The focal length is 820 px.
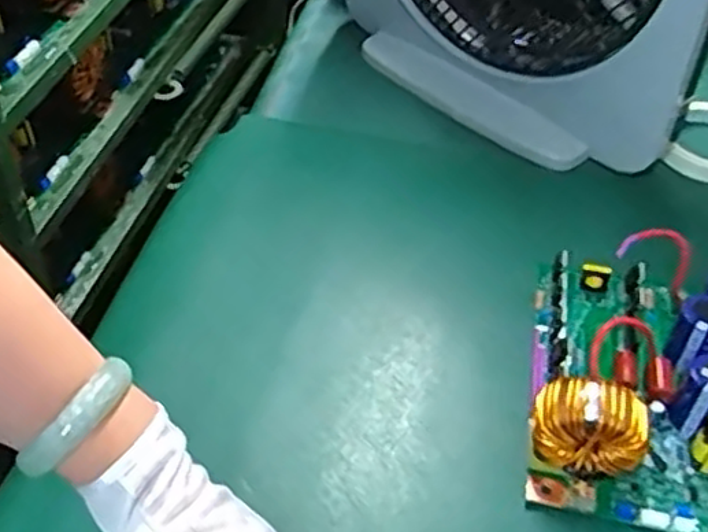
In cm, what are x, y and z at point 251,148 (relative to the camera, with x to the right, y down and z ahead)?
(-9.2, -10.5, 72.4)

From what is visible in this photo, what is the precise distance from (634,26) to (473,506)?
15.09 inches

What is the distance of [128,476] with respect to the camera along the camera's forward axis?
1.292 feet

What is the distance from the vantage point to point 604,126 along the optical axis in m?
0.72

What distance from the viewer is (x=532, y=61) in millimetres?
735

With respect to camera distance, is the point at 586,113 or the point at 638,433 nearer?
the point at 638,433

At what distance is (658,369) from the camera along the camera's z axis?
56.0 cm

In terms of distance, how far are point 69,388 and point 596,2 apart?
504 millimetres

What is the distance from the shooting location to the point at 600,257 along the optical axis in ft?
2.18

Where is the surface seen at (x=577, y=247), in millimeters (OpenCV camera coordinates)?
(175, -16, 671)

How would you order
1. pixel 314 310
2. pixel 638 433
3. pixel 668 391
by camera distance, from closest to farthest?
1. pixel 638 433
2. pixel 668 391
3. pixel 314 310

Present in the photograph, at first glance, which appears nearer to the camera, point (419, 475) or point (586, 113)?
point (419, 475)

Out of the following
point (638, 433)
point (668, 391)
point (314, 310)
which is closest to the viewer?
point (638, 433)

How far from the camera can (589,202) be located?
2.373 feet

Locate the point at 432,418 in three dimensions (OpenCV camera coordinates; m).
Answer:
(0.050, 0.100, 0.563)

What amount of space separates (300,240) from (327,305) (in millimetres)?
72

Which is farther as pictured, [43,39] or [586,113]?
[586,113]

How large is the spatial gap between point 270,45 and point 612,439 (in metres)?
0.71

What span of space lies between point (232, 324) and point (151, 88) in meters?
0.32

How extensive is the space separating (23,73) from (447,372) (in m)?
0.39

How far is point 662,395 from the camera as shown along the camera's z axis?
0.55 meters

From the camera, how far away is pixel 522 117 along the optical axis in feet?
2.46

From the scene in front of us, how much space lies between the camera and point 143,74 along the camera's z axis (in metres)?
0.80
